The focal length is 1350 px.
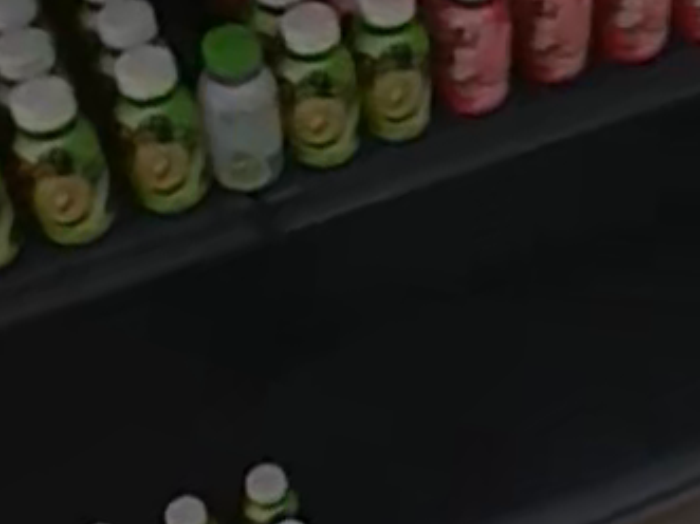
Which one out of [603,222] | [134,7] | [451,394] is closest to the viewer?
[134,7]

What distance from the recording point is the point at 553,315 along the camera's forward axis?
4.263 feet

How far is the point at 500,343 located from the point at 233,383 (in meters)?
0.27

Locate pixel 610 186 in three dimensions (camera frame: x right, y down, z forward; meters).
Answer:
(0.230, -0.066, 1.185)

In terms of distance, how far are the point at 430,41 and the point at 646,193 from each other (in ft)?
1.01

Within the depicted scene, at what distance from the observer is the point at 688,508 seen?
1.54 metres

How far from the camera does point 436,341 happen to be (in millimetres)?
1306

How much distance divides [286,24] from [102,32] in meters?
0.15

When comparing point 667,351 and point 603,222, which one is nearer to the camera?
point 603,222

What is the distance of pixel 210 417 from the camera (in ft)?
4.50

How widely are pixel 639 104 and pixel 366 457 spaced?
48.3 cm

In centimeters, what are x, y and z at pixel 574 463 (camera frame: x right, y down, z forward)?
(23.8, 21.4, 142.6)

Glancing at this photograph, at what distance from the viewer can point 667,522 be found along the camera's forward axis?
153.8 cm

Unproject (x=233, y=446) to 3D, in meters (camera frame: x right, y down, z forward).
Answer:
(-0.117, 0.187, 1.375)

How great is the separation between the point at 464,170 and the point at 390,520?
46.9 centimetres

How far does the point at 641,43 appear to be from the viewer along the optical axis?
3.707 ft

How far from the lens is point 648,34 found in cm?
111.7

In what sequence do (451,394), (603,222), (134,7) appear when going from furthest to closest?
1. (451,394)
2. (603,222)
3. (134,7)

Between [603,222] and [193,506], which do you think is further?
[193,506]

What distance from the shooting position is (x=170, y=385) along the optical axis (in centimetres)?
135.6

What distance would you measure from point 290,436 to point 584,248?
0.36 metres

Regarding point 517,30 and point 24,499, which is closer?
point 517,30

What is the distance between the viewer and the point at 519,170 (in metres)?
1.12
